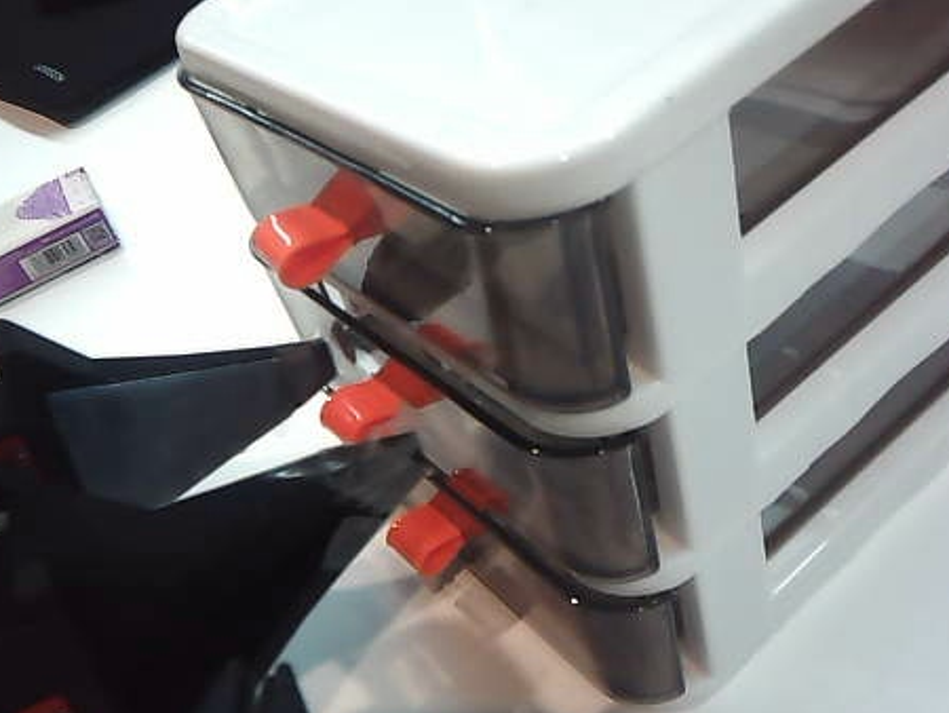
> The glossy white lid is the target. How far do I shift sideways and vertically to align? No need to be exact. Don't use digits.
three centimetres to the right, then four centimetres up
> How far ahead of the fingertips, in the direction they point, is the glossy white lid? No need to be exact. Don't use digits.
eleven centimetres
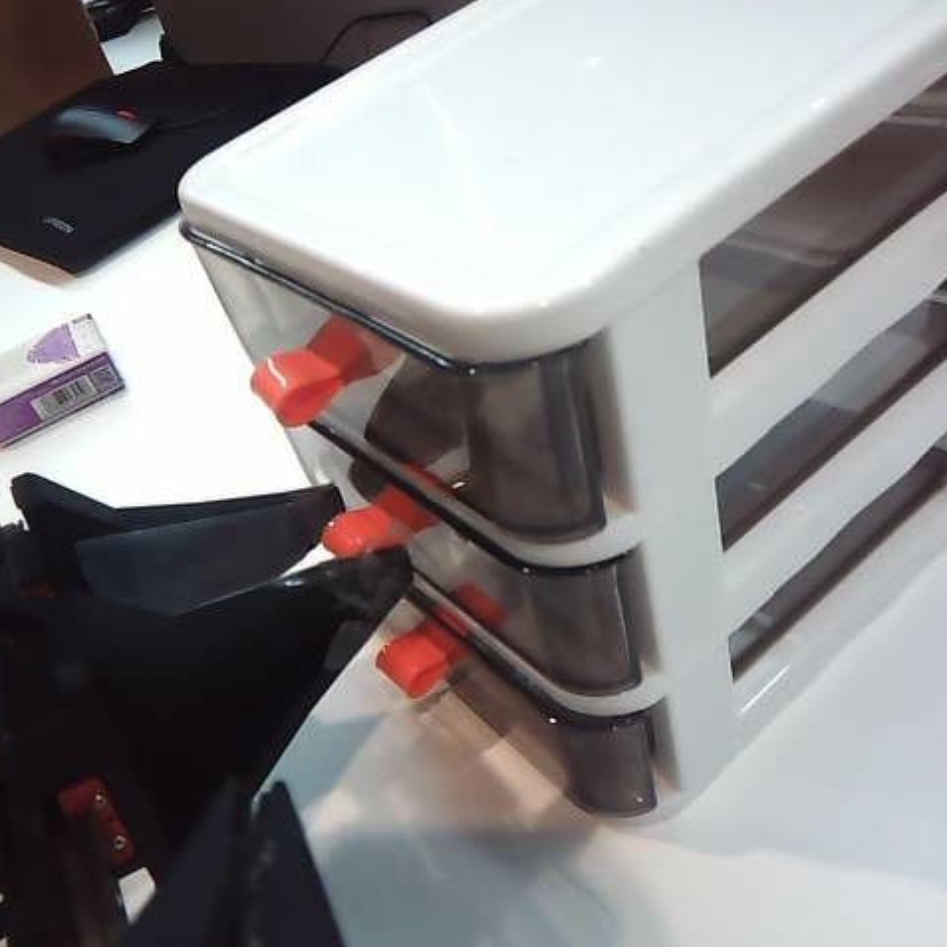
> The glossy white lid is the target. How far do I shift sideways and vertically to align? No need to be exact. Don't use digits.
four centimetres to the right, then four centimetres up
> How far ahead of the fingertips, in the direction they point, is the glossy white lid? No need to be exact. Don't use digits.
twelve centimetres
